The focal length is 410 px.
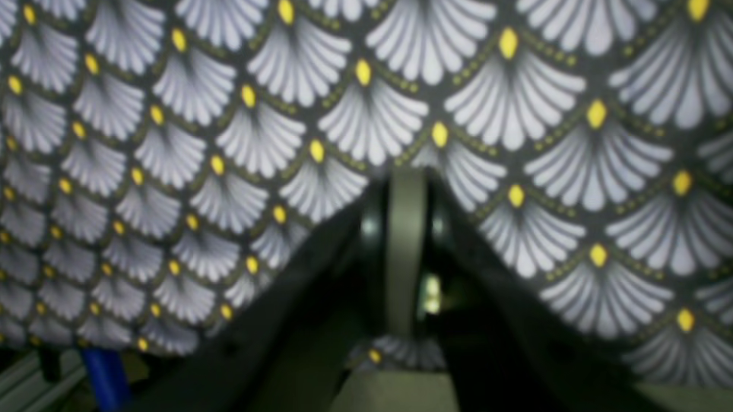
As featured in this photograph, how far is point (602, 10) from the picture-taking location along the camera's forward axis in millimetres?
90

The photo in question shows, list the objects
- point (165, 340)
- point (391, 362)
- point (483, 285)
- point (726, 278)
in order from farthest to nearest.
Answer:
point (165, 340) → point (391, 362) → point (726, 278) → point (483, 285)

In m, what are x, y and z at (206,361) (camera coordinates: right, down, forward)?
(-0.024, 0.023, 0.063)

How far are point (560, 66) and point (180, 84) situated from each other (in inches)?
4.51

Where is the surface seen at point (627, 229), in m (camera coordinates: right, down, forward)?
(0.069, 0.006, 0.104)

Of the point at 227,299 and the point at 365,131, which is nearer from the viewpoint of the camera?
the point at 365,131

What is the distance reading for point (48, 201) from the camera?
0.183 meters

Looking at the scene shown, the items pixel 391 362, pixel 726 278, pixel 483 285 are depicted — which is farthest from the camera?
pixel 391 362

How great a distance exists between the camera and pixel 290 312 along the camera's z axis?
0.236 feet

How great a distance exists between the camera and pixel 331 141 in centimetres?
12.7

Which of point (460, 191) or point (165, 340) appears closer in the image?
point (460, 191)

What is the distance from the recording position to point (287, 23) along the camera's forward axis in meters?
0.119

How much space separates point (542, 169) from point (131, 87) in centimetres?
13.5

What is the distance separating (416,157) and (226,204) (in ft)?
0.239

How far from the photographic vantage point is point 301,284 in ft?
0.260

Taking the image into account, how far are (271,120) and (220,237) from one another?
2.08 inches

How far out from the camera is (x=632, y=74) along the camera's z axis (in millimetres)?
92

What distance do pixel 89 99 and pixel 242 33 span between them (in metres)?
0.070

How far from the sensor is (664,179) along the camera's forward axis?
0.318ft

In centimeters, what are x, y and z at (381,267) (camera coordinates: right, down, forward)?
(0.4, 1.5, 10.0)

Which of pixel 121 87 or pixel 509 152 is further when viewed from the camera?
pixel 121 87

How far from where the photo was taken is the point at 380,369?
14.7 centimetres

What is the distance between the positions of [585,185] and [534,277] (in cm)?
3.1
